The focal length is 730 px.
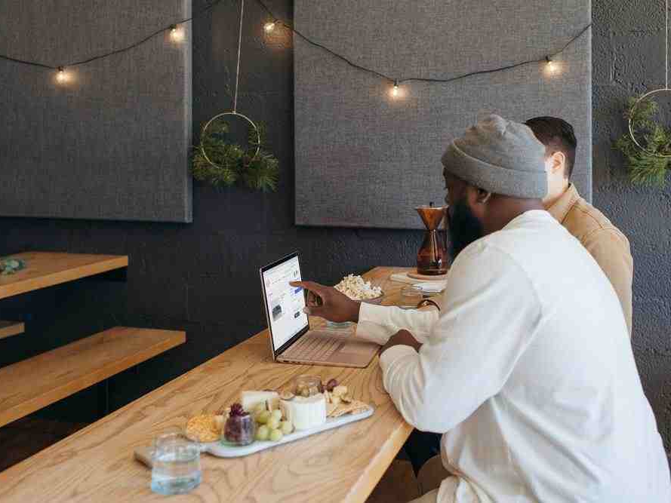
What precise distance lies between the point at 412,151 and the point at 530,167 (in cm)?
182

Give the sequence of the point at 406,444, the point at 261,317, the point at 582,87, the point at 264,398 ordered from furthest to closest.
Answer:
the point at 261,317
the point at 582,87
the point at 406,444
the point at 264,398

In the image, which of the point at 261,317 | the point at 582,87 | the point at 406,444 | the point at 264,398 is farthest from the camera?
the point at 261,317

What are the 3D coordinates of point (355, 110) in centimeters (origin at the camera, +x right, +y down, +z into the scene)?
(9, -64, 331)

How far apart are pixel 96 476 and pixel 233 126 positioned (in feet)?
8.39

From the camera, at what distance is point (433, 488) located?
192 cm

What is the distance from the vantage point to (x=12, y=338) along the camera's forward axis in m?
3.99

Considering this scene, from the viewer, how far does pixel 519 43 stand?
3089 mm

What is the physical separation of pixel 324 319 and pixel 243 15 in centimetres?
194

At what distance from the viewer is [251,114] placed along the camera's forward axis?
11.5 feet

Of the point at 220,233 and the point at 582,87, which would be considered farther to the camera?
the point at 220,233

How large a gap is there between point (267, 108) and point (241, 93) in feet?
0.49

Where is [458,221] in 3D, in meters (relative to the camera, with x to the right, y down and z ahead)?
(0.26, -0.06, 1.56)

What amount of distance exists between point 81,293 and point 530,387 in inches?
122

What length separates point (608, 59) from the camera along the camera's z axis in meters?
3.05

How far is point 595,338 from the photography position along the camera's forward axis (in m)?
1.34

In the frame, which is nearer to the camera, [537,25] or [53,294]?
[537,25]

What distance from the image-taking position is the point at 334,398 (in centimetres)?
149

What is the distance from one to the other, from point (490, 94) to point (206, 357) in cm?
189

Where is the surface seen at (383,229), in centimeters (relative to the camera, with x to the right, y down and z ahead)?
(22, -10, 337)

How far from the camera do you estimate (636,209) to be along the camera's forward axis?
3050 millimetres

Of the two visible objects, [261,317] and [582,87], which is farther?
[261,317]

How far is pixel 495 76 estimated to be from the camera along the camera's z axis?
123 inches
